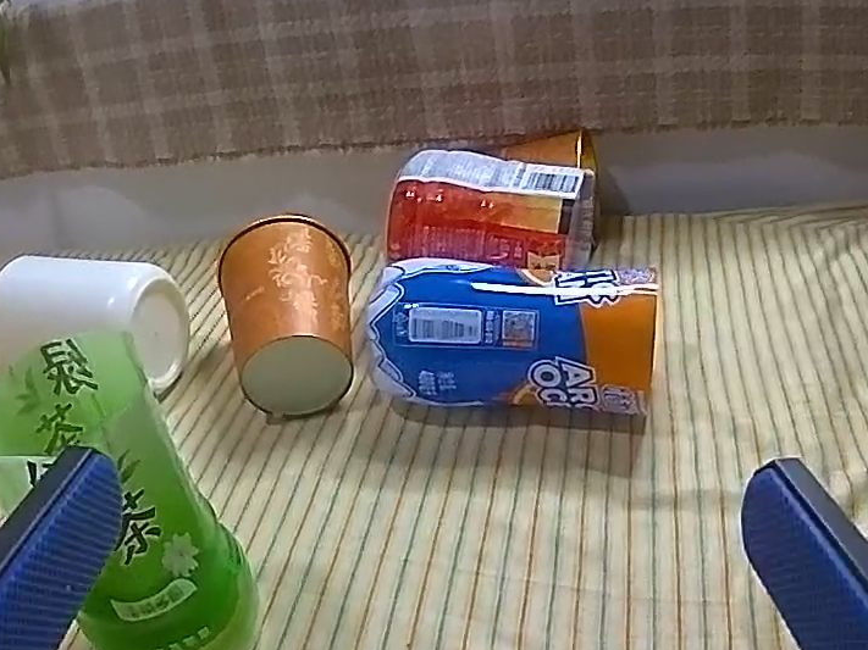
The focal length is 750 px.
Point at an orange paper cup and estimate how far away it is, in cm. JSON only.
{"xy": [286, 310], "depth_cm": 33.8}
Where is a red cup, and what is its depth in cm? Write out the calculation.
Pixel: (493, 206)
Edge pixels: (390, 204), (592, 215)
Apparent size = sqrt((592 - 390)^2 + (215 - 204)^2) = 202 px
True size ≈ 10.1 cm
Distance = focal length * true size / apparent size = 750 * 10.1 / 202 = 37.5 cm
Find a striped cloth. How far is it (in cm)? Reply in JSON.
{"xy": [542, 606], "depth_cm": 24.0}
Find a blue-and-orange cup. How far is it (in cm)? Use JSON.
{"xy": [518, 344], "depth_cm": 30.4}
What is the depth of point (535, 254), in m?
0.354
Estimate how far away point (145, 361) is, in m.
0.357
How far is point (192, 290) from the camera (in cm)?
46.0
